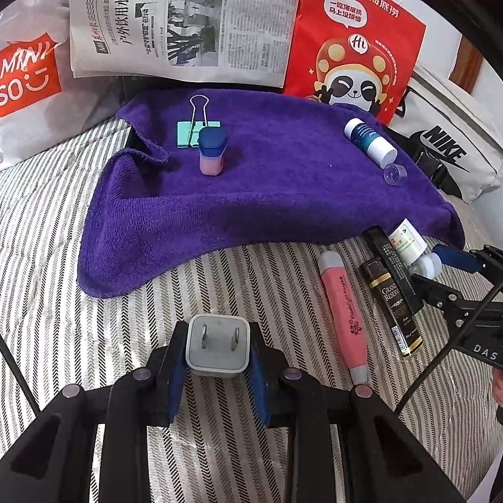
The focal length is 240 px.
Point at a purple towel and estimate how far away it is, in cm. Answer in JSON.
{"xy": [260, 201], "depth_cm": 13.1}
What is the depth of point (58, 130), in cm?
20.0
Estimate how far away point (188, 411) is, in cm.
10.4
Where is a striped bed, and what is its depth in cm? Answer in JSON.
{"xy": [28, 240], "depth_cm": 14.9}
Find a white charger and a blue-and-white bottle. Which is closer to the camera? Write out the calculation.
White charger: at (217, 345), depth: about 9.8 cm
Blue-and-white bottle: at (371, 141), depth: about 22.2 cm
Compare the depths: 9.8 < 22.2
Answer: white charger
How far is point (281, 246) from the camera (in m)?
0.16
